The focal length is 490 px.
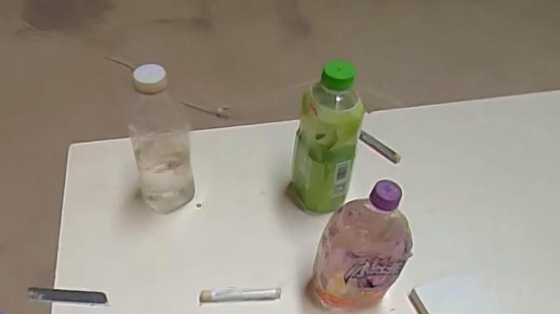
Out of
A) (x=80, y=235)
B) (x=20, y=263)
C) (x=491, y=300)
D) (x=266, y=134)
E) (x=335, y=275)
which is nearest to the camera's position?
(x=335, y=275)

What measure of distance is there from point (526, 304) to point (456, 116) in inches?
13.70

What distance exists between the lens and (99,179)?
0.75 metres

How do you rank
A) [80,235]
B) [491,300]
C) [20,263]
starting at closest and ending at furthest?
1. [491,300]
2. [80,235]
3. [20,263]

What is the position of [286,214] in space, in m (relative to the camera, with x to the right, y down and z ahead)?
(0.009, 0.086, 0.735)

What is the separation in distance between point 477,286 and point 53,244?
5.450 feet

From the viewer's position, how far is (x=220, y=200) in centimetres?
73.0

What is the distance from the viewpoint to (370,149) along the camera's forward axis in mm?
803

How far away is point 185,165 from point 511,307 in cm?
47.3

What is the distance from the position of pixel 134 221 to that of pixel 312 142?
0.29 m

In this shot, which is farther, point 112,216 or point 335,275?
point 112,216

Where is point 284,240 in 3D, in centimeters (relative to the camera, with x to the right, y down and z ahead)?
(0.7, 11.9, 69.4)

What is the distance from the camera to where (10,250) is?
5.923ft

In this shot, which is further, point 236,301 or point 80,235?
point 80,235

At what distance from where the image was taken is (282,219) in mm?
728

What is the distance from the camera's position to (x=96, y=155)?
0.79 metres

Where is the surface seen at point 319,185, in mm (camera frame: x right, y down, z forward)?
(55, 40, 675)

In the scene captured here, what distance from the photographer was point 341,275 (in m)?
0.57

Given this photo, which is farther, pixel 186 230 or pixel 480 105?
pixel 480 105

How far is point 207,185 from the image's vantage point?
29.12 inches

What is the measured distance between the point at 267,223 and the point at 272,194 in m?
0.05

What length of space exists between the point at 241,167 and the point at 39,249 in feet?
4.59

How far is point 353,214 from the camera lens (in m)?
0.57
